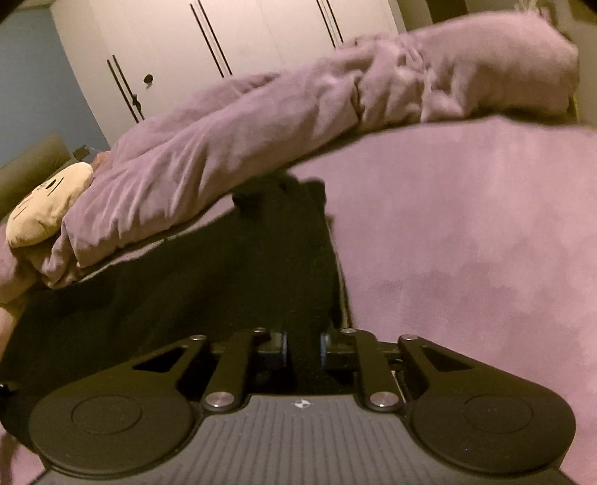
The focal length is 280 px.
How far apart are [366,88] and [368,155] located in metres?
0.13

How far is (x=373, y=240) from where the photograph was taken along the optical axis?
0.24 m

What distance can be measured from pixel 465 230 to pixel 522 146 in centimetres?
19.1

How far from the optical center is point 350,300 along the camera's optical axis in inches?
8.05

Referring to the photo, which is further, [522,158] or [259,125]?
[259,125]

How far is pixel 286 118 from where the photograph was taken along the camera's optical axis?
15.39 inches

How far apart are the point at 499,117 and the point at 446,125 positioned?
3.79 inches

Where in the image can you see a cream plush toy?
(44, 208)

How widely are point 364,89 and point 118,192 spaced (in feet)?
1.56

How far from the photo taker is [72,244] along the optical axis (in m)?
0.43

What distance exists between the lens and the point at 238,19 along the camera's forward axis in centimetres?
134.2

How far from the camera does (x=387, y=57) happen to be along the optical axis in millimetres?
374

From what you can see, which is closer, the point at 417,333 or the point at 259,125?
the point at 417,333

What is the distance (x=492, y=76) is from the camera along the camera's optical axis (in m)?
0.28

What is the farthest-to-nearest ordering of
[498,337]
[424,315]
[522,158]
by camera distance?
[522,158] → [424,315] → [498,337]

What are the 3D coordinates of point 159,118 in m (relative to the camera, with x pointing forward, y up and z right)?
(0.667, 0.391, -0.419)

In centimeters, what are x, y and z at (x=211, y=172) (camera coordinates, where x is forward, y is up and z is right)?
(41.1, 12.5, -14.4)

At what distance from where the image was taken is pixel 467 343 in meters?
0.14
